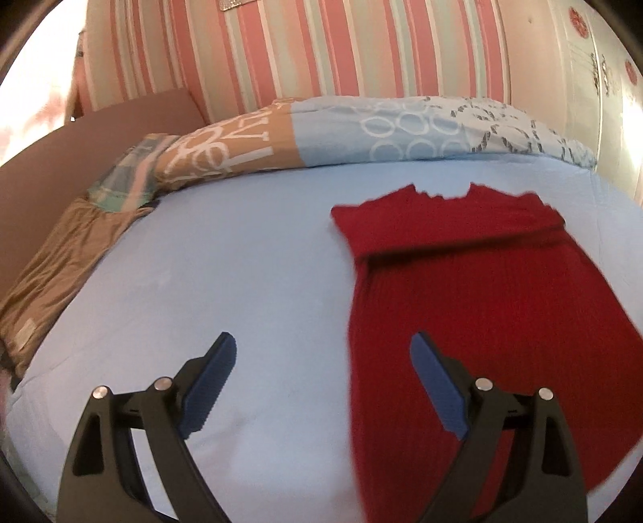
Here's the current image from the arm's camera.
Does the gap between the lens and the spot at pixel <458, 385> exceed 2.9 cm?
Options: Yes | No
Answer: Yes
Estimate the camera's range to the spot at pixel <273, 443>.
Options: 15.8 cm | 10.8 cm
Answer: 15.8 cm
distance from camera to the spot at pixel <235, 421>?
Options: 26.9 cm | 17.5 cm
Answer: 17.5 cm
Is the distance from the camera to the spot at pixel <227, 248> smaller than the distance from the camera to the spot at pixel <299, 106>?
Options: No | Yes
Answer: Yes
Is the spot at pixel <218, 87> nearer than 83 cm to the camera or not?
Options: No | Yes
Answer: No
How far back from the lens is the spot at pixel <382, 121>?
Options: 174.7 cm | 121.6 cm | 58.9 cm | 84.6 cm
Answer: 58.9 cm
Please give distance of the spot at pixel <299, 106> from the spot at pixel <382, 121>.
Options: 48.2 cm | 27.9 cm | 83.3 cm | 16.2 cm
Answer: 27.9 cm
